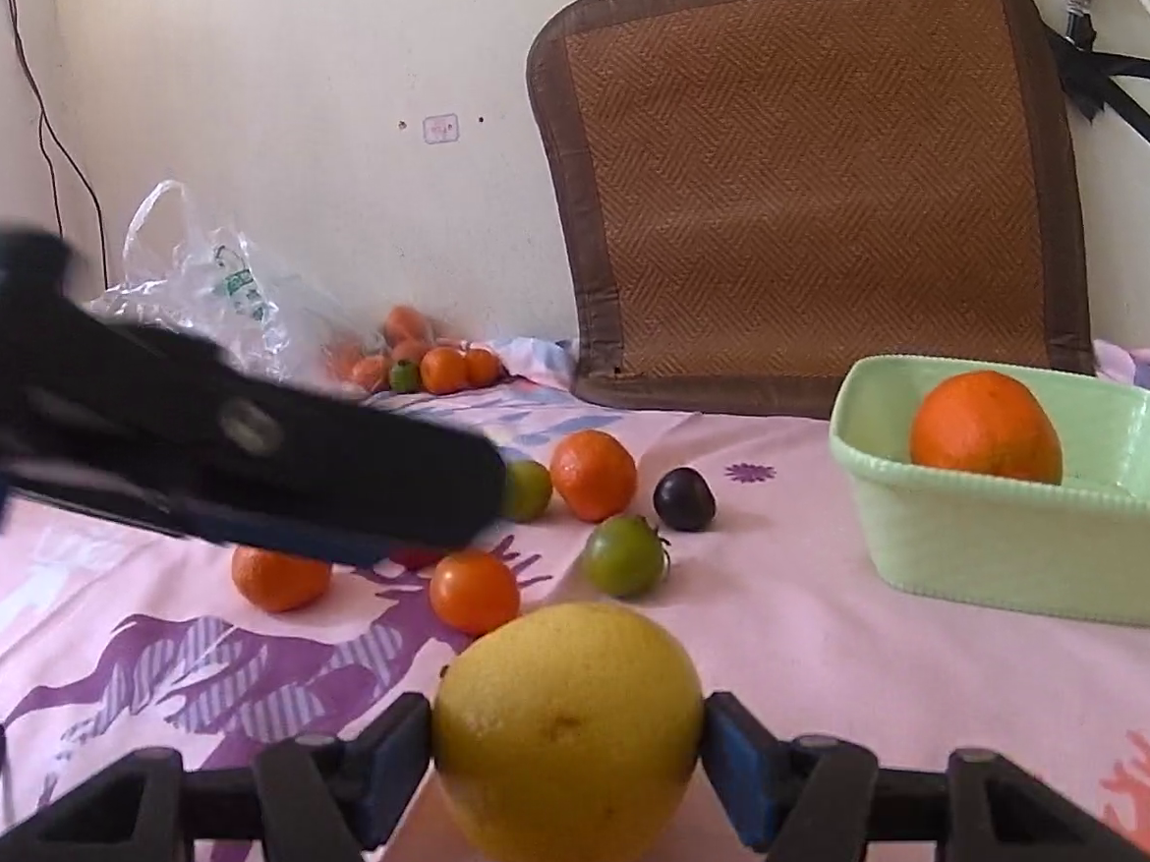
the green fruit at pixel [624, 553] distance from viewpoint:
253 millimeters.
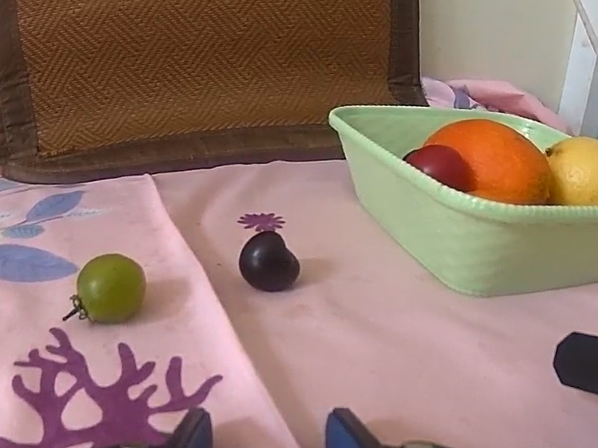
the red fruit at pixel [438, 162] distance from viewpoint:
241 millimeters.
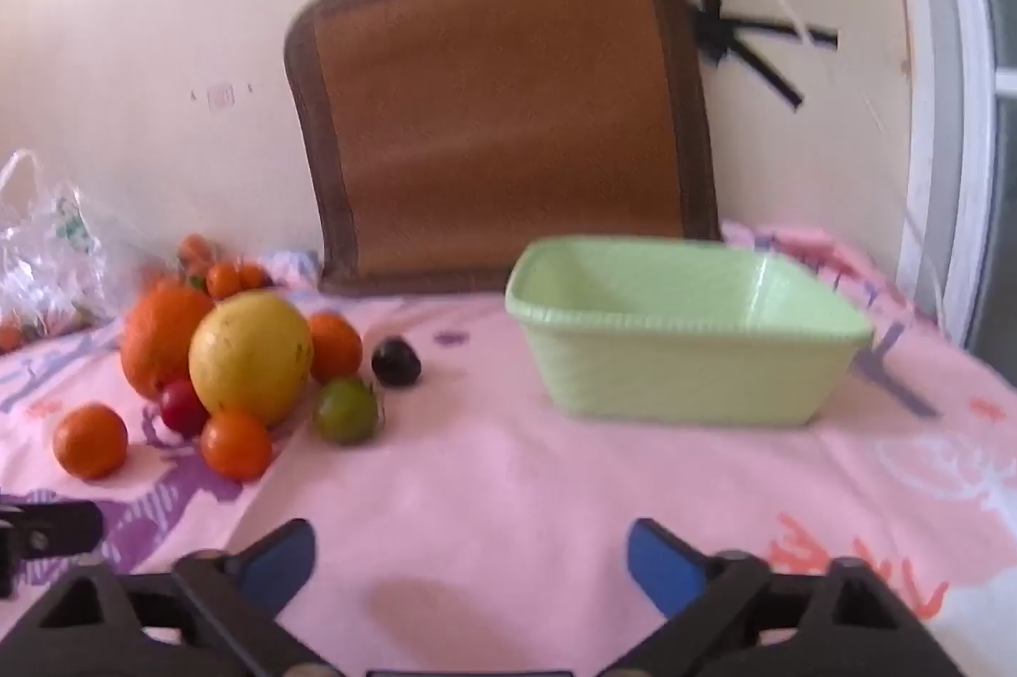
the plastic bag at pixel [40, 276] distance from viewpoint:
437 millimeters.
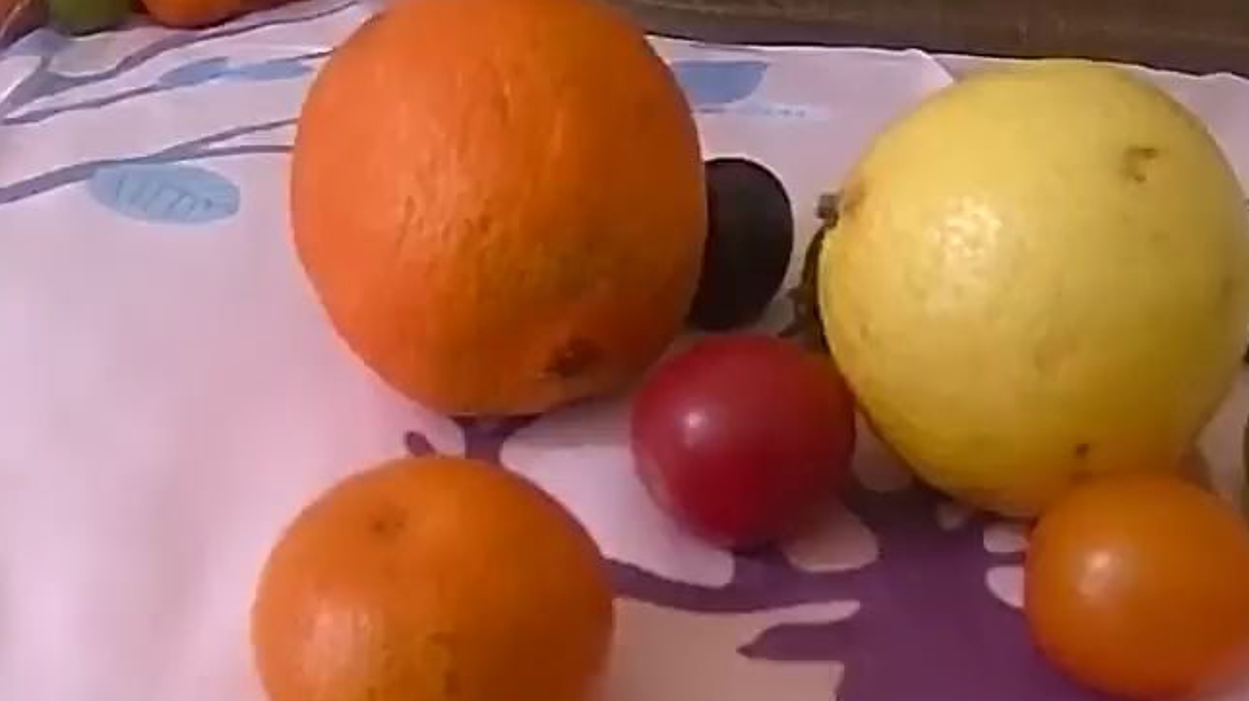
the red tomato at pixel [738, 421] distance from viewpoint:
190 millimeters.
